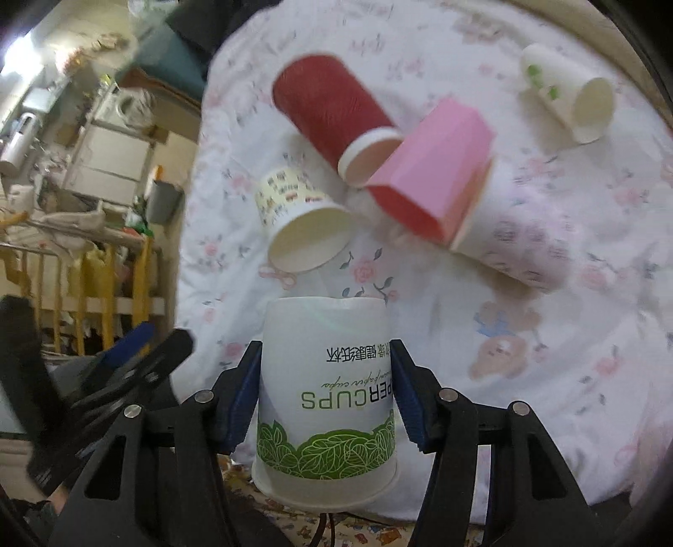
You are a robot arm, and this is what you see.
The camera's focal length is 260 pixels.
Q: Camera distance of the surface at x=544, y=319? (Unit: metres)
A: The surface at x=544, y=319 sits about 0.128 m away.
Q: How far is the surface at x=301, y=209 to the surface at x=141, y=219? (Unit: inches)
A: Best guess: 82.7 in.
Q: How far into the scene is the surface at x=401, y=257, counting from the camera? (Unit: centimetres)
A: Close to 19.6 cm.
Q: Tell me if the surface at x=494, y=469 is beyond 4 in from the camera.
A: no
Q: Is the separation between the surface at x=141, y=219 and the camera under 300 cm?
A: yes
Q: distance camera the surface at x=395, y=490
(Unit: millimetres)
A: That's 152 mm.
